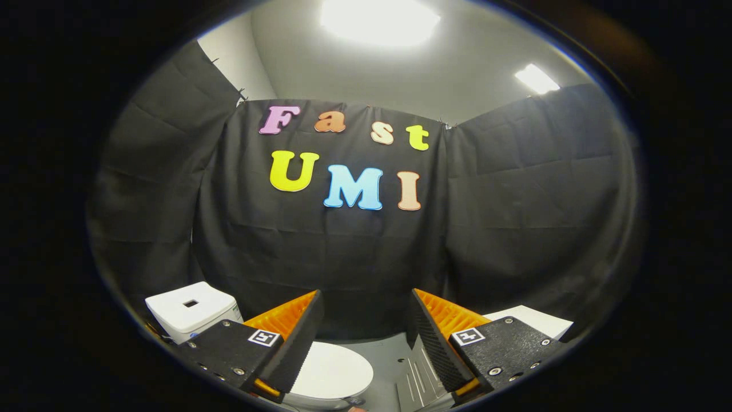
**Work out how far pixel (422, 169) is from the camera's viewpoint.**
The estimated depth of pixel (422, 169) from the camera is 4.5 ft.

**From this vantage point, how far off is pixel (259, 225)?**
In this image, the depth of pixel (259, 225) is roughly 3.3 ft.

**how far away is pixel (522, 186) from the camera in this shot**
Along the camera's viewing axis, pixel (522, 186) is 2.6 ft out.

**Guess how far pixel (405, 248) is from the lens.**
From the viewpoint of this photo, pixel (405, 248) is 4.0 ft away.

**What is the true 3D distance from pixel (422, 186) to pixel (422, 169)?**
The distance separating pixel (422, 186) and pixel (422, 169) is roughly 0.5 ft.

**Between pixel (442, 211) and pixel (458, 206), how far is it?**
Taking depth into account, pixel (458, 206) and pixel (442, 211) are 0.4 ft apart.

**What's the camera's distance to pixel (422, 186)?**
In camera coordinates, pixel (422, 186) has a depth of 4.4 ft.

